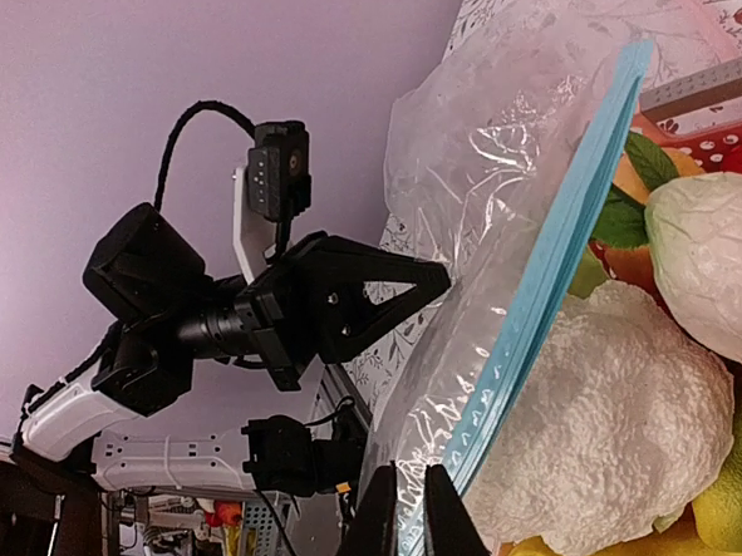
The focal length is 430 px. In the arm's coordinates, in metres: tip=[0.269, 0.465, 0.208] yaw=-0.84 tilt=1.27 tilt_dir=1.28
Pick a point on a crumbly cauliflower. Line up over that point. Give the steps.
Crumbly cauliflower: pixel (615, 433)
Where the gripper would land: (569, 467)
Error right in the image ≈ 0.016 m
Error up in the image ≈ 0.009 m
Image right, in the arm's axes = (cos(yaw), sin(yaw)) = (cos(-0.84), sin(-0.84)) = (0.667, -0.745)
Image up, in the arm's axes = (-sin(yaw), cos(yaw)) = (0.745, 0.667)
Move = error right * image right + error up * image up = 0.016 * (0.667, -0.745) + 0.009 * (0.745, 0.667) = (0.017, -0.006) m
Goal = tip + move = (0.269, 0.465) + (0.017, -0.006) = (0.286, 0.459) m
Distance to move = sqrt(0.017^2 + (-0.006)^2) = 0.018 m
Lined up already (within 0.02 m)? 0.018 < 0.02, so yes
